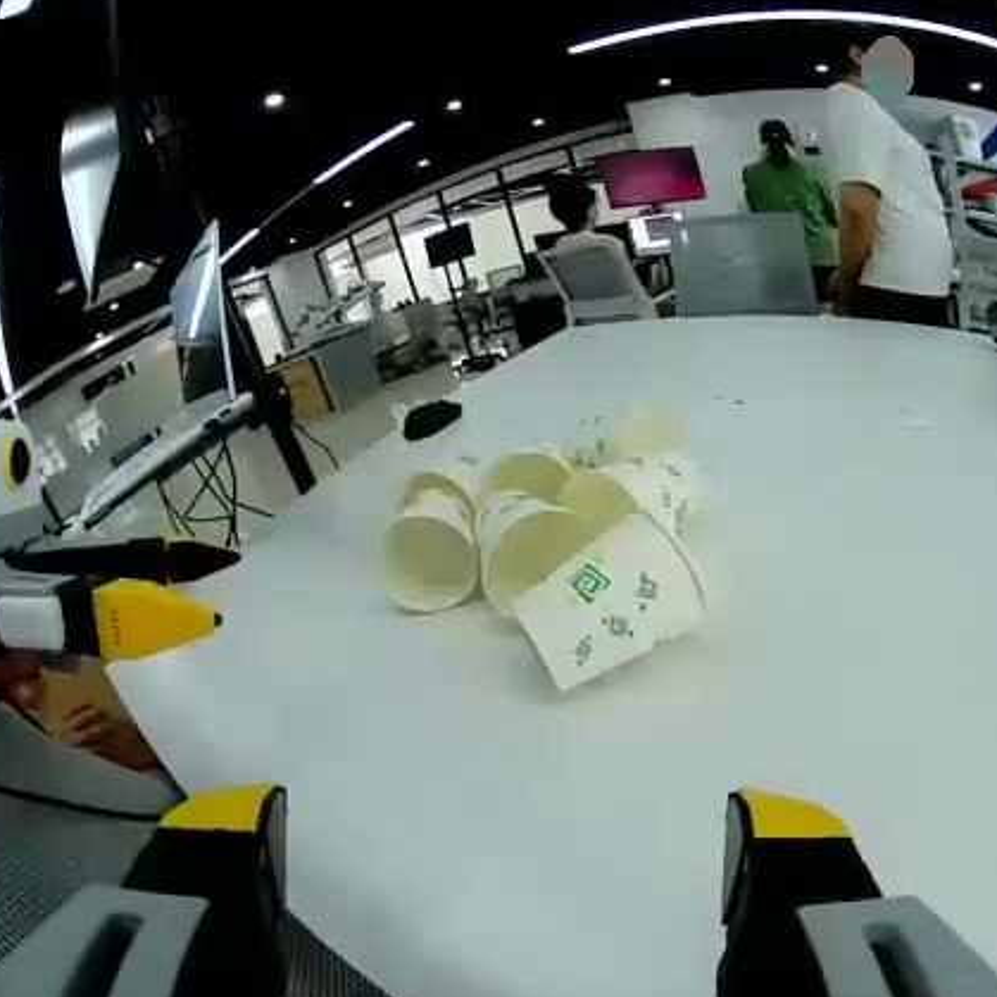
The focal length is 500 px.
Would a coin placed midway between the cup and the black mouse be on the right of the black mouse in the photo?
yes
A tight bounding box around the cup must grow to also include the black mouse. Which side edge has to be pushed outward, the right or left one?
left
